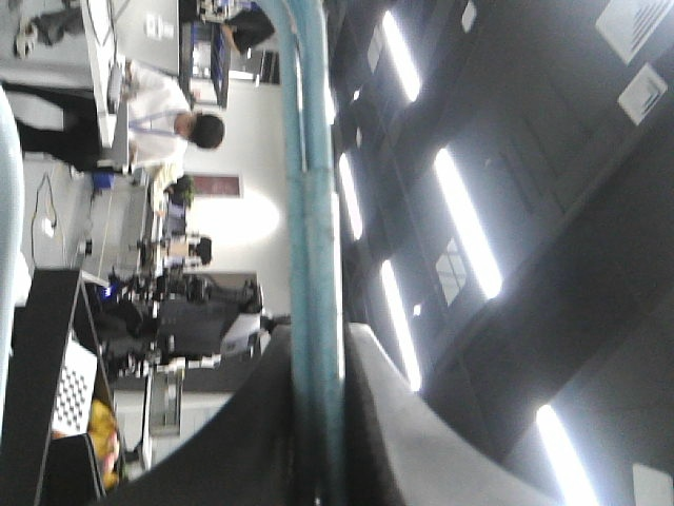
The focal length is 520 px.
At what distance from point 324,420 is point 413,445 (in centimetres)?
2.2

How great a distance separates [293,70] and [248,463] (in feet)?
0.201

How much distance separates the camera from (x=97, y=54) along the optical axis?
1512mm

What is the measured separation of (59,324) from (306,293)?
4.090 feet

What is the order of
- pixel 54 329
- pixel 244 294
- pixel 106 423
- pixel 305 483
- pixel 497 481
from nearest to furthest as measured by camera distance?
pixel 497 481 → pixel 305 483 → pixel 54 329 → pixel 106 423 → pixel 244 294

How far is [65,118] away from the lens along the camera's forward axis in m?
2.615

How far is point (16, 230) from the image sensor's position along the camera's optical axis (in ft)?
0.762

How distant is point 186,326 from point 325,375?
2.477m

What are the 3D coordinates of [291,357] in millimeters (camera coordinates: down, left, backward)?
(24, 7, -95)

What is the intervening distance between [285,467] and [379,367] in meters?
0.026

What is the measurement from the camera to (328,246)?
87mm

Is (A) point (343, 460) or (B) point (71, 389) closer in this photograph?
(A) point (343, 460)

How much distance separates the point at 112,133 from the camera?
6.146 feet

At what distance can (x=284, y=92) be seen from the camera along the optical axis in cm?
8.9

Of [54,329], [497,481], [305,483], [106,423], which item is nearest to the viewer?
[497,481]

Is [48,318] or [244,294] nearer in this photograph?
[48,318]

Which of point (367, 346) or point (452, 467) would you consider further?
point (367, 346)

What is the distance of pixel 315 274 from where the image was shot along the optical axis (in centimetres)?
8.7

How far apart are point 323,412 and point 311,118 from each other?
5.1cm

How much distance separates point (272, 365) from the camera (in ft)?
0.308

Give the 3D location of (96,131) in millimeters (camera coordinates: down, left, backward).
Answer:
(-469, 1120, -2516)

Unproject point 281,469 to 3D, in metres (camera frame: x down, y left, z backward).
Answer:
(0.031, 0.006, -0.067)

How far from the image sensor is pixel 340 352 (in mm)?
104
